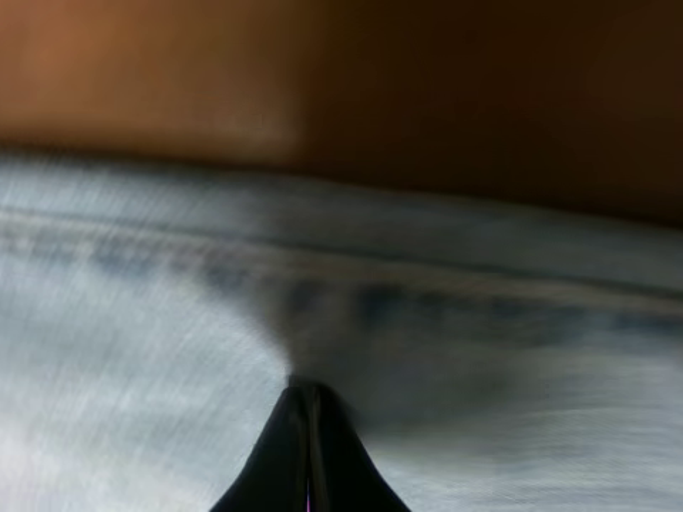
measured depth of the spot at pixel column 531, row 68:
6.6 cm.
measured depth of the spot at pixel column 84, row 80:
7.6 cm.
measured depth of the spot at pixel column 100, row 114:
7.9 cm.
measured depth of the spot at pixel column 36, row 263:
9.5 cm.
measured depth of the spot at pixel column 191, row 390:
10.1 cm.
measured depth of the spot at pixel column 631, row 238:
7.3 cm.
